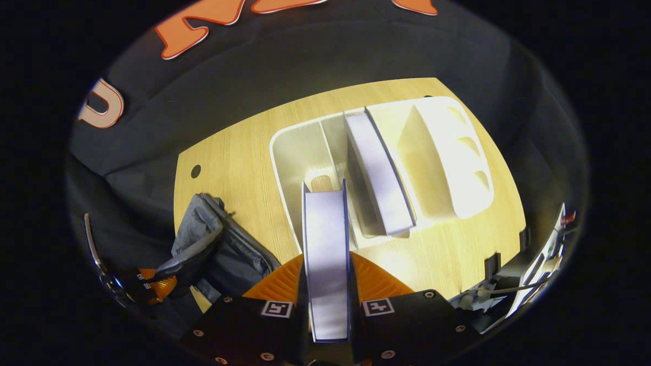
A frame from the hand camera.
The Euclidean distance from the bookshelf @ column 294, row 152 to the book @ column 325, row 240 measures 8.9 inches.
In this photo, of the book @ column 325, row 240 and the bookshelf @ column 294, row 152, the more distant one is the bookshelf.
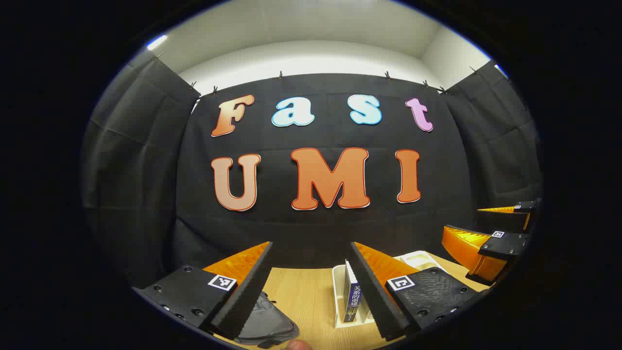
The Euclidean distance from the point at column 385, row 135 to the point at column 422, row 86 measures 29.0 inches.
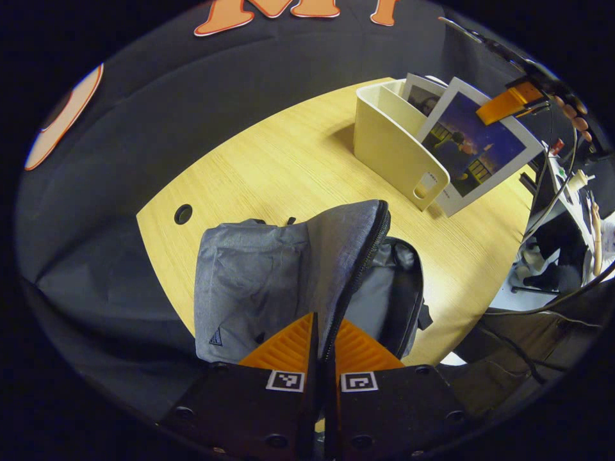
The Euclidean distance from the point at column 299, row 208 to the schoolbag @ column 270, row 269 measures 6.0 inches.
